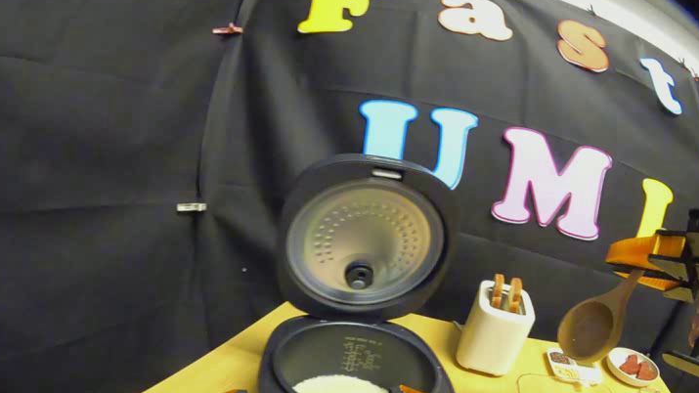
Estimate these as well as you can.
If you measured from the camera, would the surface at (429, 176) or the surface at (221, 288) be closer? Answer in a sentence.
The surface at (429, 176) is in front.
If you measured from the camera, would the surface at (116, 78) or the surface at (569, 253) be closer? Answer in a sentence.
The surface at (116, 78) is in front.
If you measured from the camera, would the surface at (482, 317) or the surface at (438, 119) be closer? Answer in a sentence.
The surface at (482, 317) is in front.
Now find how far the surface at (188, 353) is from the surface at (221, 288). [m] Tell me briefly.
Just about 0.321m.
